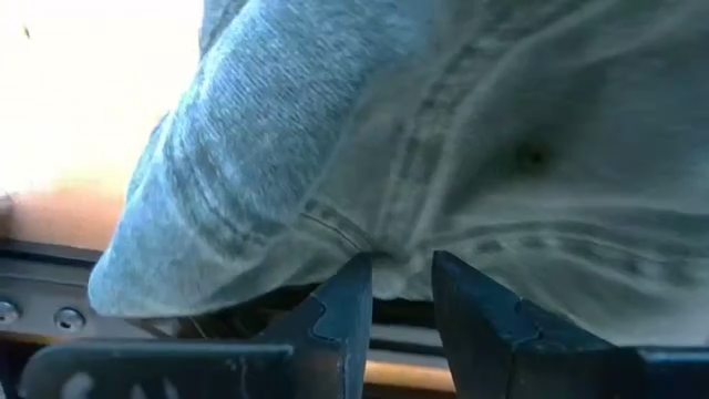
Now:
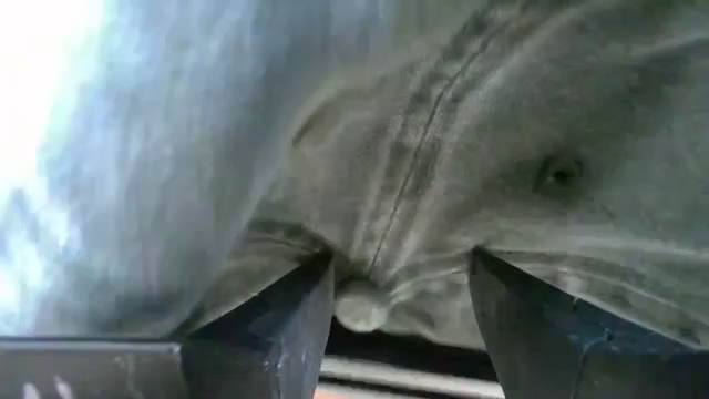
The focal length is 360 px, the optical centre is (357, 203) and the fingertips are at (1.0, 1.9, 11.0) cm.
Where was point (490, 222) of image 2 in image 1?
[483, 198]
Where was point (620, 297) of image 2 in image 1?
[586, 249]
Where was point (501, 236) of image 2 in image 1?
[492, 209]
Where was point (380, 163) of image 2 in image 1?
[398, 155]
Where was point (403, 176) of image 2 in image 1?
[417, 166]
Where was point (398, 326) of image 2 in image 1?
[414, 293]
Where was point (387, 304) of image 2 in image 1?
[404, 275]
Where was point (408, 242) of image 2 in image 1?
[420, 221]
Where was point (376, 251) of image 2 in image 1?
[395, 230]
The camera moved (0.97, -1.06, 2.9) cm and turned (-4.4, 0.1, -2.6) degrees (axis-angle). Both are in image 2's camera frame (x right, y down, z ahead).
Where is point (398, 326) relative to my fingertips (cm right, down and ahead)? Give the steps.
In image 1: (414, 293)
Lens distortion: small
Corrected for the turn = (414, 293) rotated by (4.4, -0.1, 2.6) degrees = (409, 267)
Shift in y = 267 - 326 = -59 px
Pixels from centre = 267 - 203 = 64 px
Depth = (focal length · move down - pixels from centre · move ahead) / shift = (360 · (-1.06) - 64 · 2.9) / (-59) = (-381.6 - 185.6) / (-59) = -567.2 / (-59) = 9.6 cm
Right of the camera = (x - centre x) · depth / focal length = (398 - 357) · 9.6 / 360 = 1.1 cm
Down from the camera = (y - centre y) · depth / focal length = (326 - 203) · 9.6 / 360 = 3.3 cm
Offset = (right, down, depth) - fingertips = (1.1, 3.3, 9.6) - (1.0, 1.9, 11.0) = (0.1, 1.4, -1.4) cm
Would the fingertips close on that exact spot? yes
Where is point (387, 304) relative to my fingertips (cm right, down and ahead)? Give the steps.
In image 1: (404, 275)
Lens distortion: small
Corrected for the turn = (404, 275) rotated by (4.4, -0.1, 2.6) degrees = (400, 249)
Shift in y = 249 - 304 = -55 px
Pixels from centre = 249 - 203 = 46 px
Depth = (focal length · move down - pixels from centre · move ahead) / shift = (360 · (-1.06) - 46 · 2.9) / (-55) = (-381.6 - 133.4) / (-55) = -515 / (-55) = 9.4 cm
Right of the camera = (x - centre x) · depth / focal length = (387 - 357) · 9.4 / 360 = 0.8 cm
Down from the camera = (y - centre y) · depth / focal length = (304 - 203) · 9.4 / 360 = 2.6 cm
Offset = (right, down, depth) - fingertips = (0.8, 2.6, 9.4) - (1.0, 1.9, 11.0) = (-0.2, 0.7, -1.6) cm
Would the fingertips close on that exact spot? yes
